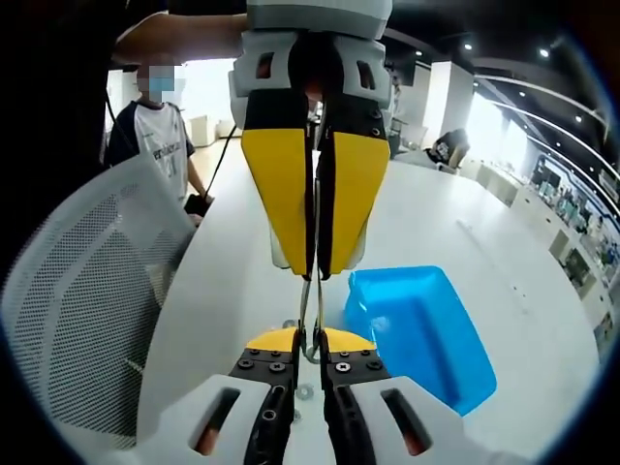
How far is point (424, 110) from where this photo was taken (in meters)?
2.963

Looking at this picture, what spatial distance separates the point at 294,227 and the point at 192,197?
91.7 cm

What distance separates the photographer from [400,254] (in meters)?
0.305

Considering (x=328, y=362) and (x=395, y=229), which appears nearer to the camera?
(x=328, y=362)

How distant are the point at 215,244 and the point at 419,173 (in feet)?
2.432

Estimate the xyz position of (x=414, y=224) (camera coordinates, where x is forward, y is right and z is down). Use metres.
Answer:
(0.384, 0.207, -0.025)

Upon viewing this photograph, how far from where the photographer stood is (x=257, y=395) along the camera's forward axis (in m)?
0.048

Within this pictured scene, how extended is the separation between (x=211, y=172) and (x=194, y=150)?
64.43 inches

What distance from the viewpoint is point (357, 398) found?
4.8 centimetres

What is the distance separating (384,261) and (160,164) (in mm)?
743

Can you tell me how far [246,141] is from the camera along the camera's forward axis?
0.190 ft

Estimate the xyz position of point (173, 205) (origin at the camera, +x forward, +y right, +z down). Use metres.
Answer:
(0.265, -0.218, -0.048)

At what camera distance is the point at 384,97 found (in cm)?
6.8

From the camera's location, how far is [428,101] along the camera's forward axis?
280.3 cm

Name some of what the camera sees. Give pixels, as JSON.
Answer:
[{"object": "white mesh chair", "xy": [88, 291]}]

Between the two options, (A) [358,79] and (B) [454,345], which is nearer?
(A) [358,79]

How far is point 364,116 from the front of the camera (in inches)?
2.56

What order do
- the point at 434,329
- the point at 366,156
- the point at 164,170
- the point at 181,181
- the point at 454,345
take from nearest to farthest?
the point at 366,156
the point at 454,345
the point at 434,329
the point at 164,170
the point at 181,181
